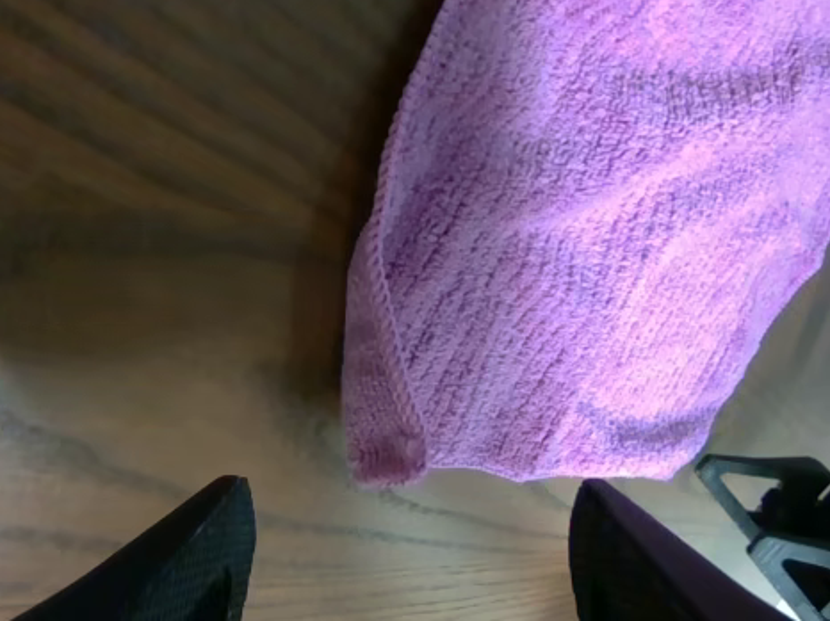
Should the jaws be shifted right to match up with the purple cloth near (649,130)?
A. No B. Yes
B.

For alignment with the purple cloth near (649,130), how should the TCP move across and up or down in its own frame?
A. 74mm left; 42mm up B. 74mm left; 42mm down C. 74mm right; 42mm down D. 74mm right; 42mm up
D.

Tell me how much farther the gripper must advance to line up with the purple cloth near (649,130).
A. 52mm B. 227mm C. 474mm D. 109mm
D.

